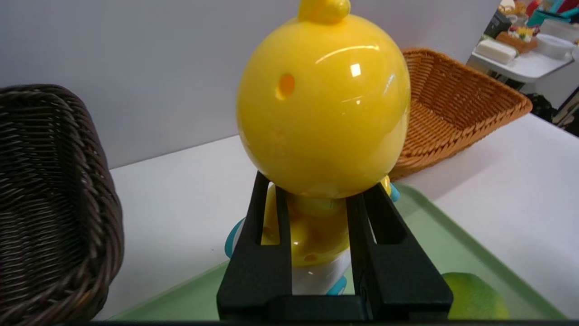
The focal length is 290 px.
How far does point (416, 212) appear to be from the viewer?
32.9 centimetres

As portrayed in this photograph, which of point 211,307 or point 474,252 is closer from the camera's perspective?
point 211,307

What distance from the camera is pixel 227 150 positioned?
373 millimetres

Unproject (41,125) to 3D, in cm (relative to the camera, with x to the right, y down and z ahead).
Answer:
(-20.4, -3.2, 23.7)

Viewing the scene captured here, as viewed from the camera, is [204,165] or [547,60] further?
[547,60]

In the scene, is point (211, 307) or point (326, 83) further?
point (211, 307)

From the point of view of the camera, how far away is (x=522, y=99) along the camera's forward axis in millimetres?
382

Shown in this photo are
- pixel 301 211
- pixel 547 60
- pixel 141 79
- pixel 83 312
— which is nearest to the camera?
pixel 301 211

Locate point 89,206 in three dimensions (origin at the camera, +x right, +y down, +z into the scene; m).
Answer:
(-0.115, 0.024, 0.166)

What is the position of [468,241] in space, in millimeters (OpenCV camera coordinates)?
(186, 79, 299)

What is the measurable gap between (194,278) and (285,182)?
0.196 m

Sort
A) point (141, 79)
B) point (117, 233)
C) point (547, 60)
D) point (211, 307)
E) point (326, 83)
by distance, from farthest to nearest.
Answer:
point (547, 60), point (141, 79), point (211, 307), point (117, 233), point (326, 83)

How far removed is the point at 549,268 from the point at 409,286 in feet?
1.129

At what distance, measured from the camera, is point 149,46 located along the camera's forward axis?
26.6cm

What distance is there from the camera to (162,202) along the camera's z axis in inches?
11.86

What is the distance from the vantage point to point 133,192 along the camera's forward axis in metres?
0.307

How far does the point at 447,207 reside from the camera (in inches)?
13.53

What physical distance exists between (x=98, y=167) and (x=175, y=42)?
0.148 m

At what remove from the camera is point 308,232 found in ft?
0.344

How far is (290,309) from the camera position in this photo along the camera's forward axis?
0.183ft

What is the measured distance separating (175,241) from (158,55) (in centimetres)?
17.6

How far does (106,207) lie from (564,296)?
0.396 metres
